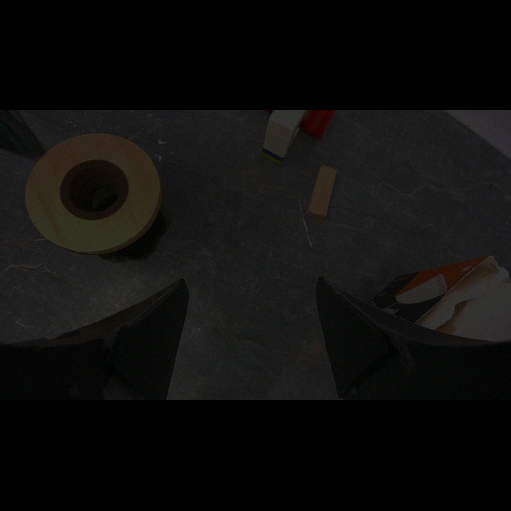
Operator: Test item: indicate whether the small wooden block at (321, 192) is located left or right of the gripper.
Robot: right
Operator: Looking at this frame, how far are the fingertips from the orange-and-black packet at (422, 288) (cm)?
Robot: 21.5 cm
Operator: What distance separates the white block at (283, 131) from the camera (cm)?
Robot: 30.7 cm
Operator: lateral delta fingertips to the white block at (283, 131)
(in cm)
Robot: right: 3.6 cm
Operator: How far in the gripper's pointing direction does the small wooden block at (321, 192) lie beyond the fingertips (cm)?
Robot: 21.2 cm
